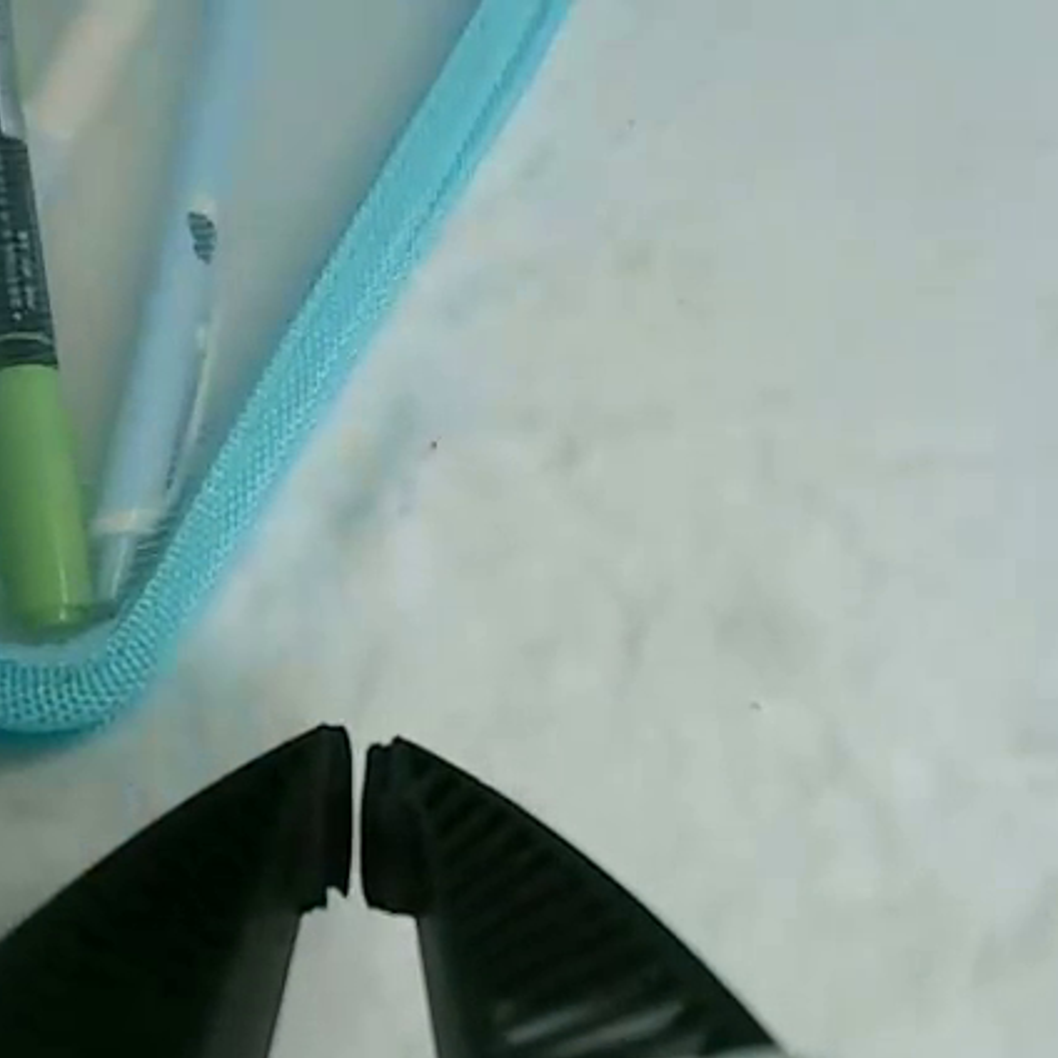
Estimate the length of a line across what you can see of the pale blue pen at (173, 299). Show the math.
Actual span ≈ 1.2 cm
Opposite edges: (149, 294), (215, 308)
Span in the image = √((215 − 149)² + (308 − 294)²) = 67 px
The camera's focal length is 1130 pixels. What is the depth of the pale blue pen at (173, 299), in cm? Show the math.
Depth = focal length × actual span / span in the image = 1130 × 1.2 / 67 = 20.2 cm
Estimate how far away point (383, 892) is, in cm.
12.4
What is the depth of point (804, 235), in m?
0.225
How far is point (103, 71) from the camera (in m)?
0.225
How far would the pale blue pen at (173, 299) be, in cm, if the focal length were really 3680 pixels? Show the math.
Depth = focal length × actual span / span in the image = 3680 × 1.2 / 67 = 65.9 cm
